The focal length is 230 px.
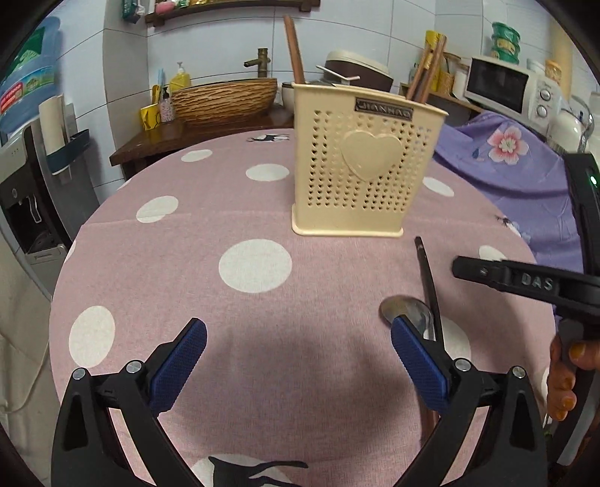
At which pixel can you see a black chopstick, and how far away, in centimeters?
(428, 277), 20.9 centimeters

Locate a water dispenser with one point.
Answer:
[26, 169]

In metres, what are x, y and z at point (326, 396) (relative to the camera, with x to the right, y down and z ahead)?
(0.019, 0.099, 0.135)

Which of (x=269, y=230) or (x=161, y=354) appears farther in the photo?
(x=269, y=230)

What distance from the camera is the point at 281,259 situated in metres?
0.226

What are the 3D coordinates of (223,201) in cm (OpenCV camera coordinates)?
(-10.4, -6.9, 29.8)

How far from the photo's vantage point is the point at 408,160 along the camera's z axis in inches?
7.41

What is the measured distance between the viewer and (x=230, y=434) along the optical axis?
0.363 feet

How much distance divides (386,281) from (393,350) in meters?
0.072

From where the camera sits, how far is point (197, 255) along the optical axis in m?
0.225

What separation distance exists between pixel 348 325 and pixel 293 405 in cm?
7.7

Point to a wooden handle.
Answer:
(293, 49)

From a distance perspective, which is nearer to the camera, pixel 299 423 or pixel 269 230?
pixel 299 423

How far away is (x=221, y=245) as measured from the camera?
0.237 metres

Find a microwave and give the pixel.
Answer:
(514, 90)

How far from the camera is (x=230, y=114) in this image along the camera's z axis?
596 millimetres

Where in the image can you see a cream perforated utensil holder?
[366, 165]

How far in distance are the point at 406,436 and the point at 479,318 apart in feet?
0.466

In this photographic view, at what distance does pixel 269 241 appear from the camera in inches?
9.63

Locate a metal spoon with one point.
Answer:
[407,313]

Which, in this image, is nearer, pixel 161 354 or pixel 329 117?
pixel 161 354

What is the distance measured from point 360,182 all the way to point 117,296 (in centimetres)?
27.1

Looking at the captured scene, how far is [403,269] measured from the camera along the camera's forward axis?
22.3 centimetres
